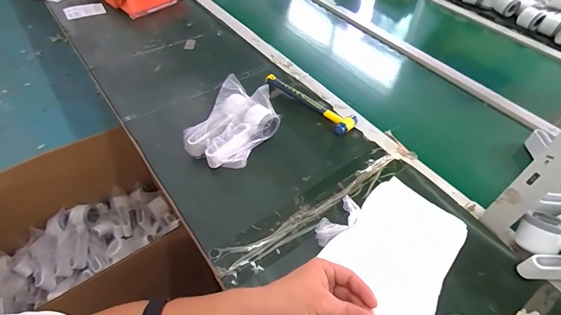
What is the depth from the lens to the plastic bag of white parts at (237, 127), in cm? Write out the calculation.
Opposite edges: (268, 85), (206, 161)
Physical size parallel to the image plane ≈ 19.7 cm
Apparent size = √((268 - 206)² + (161 - 85)²) = 98 px
Focal length ≈ 330 px
Distance = focal length · physical size / apparent size = 330 · 19.7 / 98 = 66.3 cm
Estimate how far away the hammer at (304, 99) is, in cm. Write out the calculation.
Opposite edges: (265, 78), (356, 124)
Physical size parallel to the image plane ≈ 23.3 cm
Apparent size = √((356 - 265)² + (124 - 78)²) = 102 px
Distance = focal length · physical size / apparent size = 330 · 23.3 / 102 = 75.4 cm
